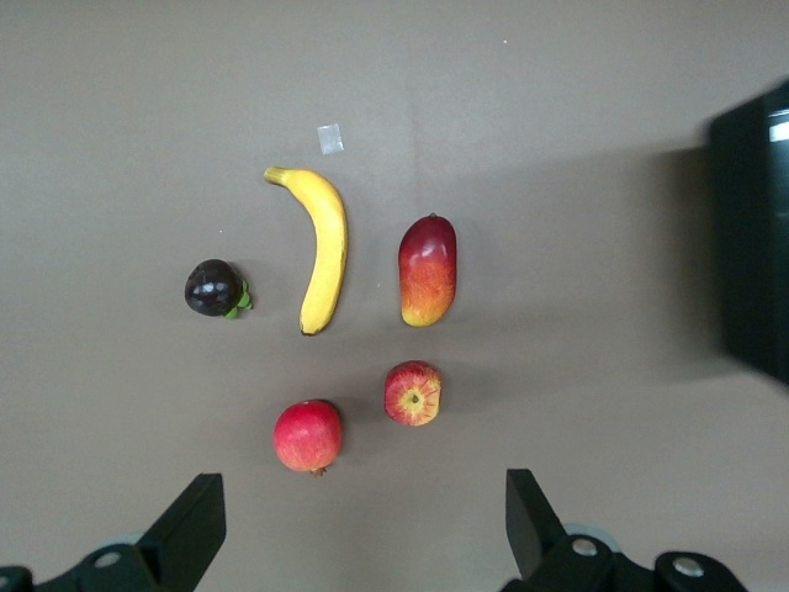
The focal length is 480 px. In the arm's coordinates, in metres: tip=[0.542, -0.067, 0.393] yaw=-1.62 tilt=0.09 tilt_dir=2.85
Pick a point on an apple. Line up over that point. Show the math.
Apple: at (413, 392)
Where the gripper would land: (397, 293)
Gap right in the image ≈ 0.016 m
Gap up in the image ≈ -0.100 m
Image right, in the arm's axes = (cos(yaw), sin(yaw)) = (cos(-1.62), sin(-1.62)) = (-0.049, -0.999)
Image up, in the arm's axes = (-sin(yaw), cos(yaw)) = (0.999, -0.049)
Move = gap right · image right + gap up · image up = 0.016 · (-0.049, -0.999) + (-0.100) · (0.999, -0.049) = (-0.101, -0.011) m
Target = tip + move = (0.542, -0.067) + (-0.101, -0.011) = (0.441, -0.078) m
Length of the move = √((-0.101)² + (-0.011)²) = 0.102 m
Lined up before the move (within 0.02 m)? 0.102 ≥ 0.02, so no
